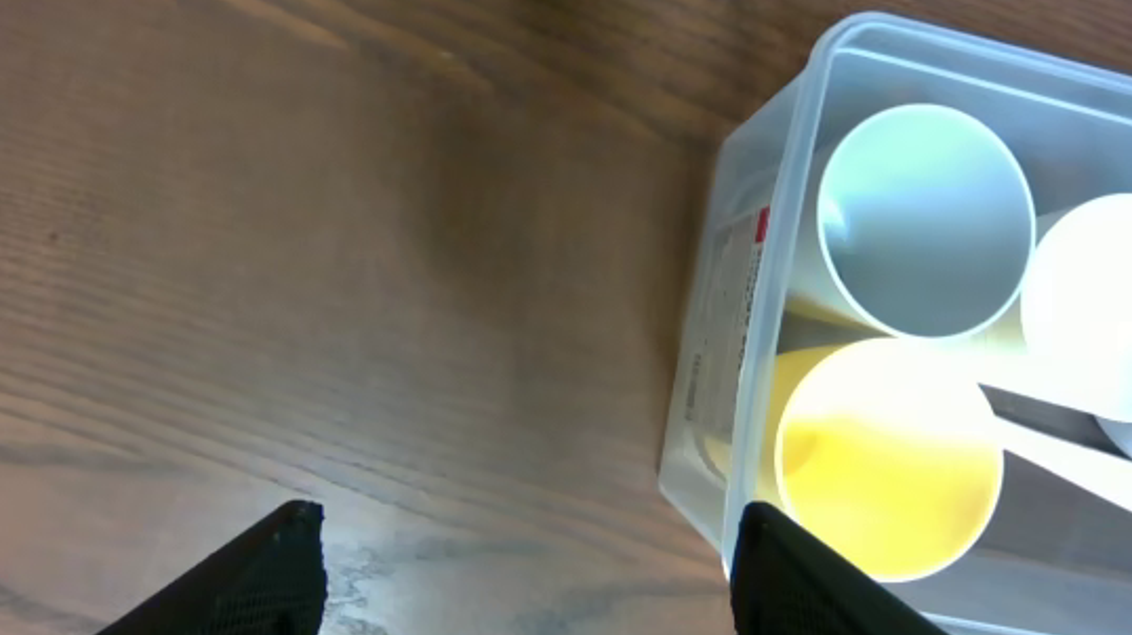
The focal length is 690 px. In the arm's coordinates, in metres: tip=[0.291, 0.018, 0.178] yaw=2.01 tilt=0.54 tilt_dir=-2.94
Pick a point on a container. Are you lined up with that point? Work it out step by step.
Container: at (1063, 593)
Where the gripper would land: (448, 411)
Gap right in the picture ≈ 0.284 m
Gap up in the picture ≈ -0.084 m
Picture right, in the arm's axes = (cos(yaw), sin(yaw)) = (cos(2.01), sin(2.01)) = (-0.425, 0.905)
Picture up, in the arm's axes = (-sin(yaw), cos(yaw)) = (-0.905, -0.425)
Move = gap right × picture right + gap up × picture up = 0.284 × (-0.425, 0.905) + (-0.084) × (-0.905, -0.425) = (-0.045, 0.293) m
New position = tip + move = (0.291, 0.018) + (-0.045, 0.293) = (0.246, 0.311) m
Length of the move = √((-0.045)² + 0.293²) = 0.296 m
Lined up (within 0.02 m)? 0.296 ≥ 0.02, so no
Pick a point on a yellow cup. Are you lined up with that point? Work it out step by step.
Yellow cup: at (880, 472)
Where the gripper would land: (448, 411)
Gap right in the picture ≈ 0.157 m
Gap up in the picture ≈ -0.017 m
Picture right, in the arm's axes = (cos(yaw), sin(yaw)) = (cos(2.01), sin(2.01)) = (-0.425, 0.905)
Picture up, in the arm's axes = (-sin(yaw), cos(yaw)) = (-0.905, -0.425)
Move = gap right × picture right + gap up × picture up = 0.157 × (-0.425, 0.905) + (-0.017) × (-0.905, -0.425) = (-0.051, 0.149) m
New position = tip + move = (0.291, 0.018) + (-0.051, 0.149) = (0.240, 0.167) m
Length of the move = √((-0.051)² + 0.149²) = 0.157 m
Lined up (within 0.02 m)? 0.157 ≥ 0.02, so no
